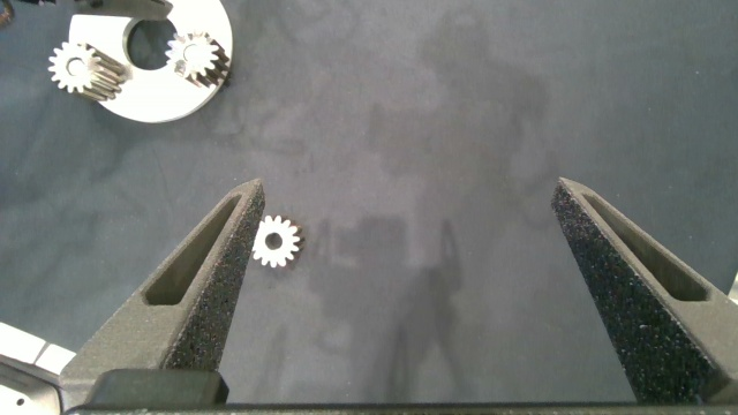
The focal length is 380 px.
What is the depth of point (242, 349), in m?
0.33
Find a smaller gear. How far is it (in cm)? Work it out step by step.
Position in the image: (88, 73)
Endpoints: (78, 93), (94, 49)
Size in pixels = sqrt((94 - 78)^2 + (93 - 49)^2) = 47 px
Real size: about 3.8 cm
Distance from the camera = focal length * real size / size in pixels = 380 * 3.8 / 47 = 30.7 cm
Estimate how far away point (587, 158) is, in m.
0.33
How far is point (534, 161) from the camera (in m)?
0.33
